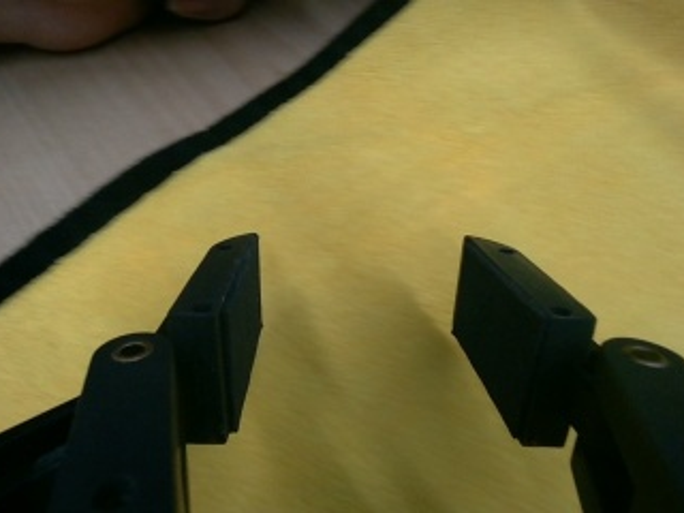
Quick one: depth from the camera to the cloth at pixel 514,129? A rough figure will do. That's 16 centimeters.
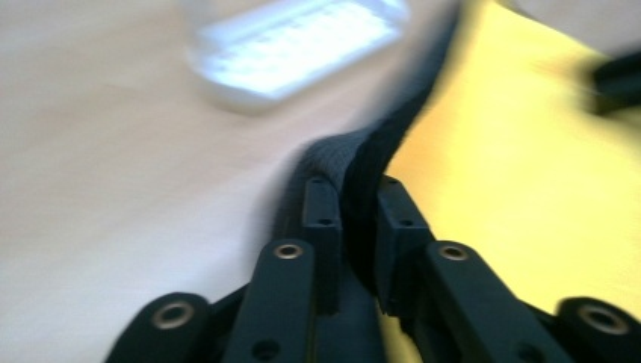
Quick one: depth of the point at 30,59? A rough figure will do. That's 26 centimeters.
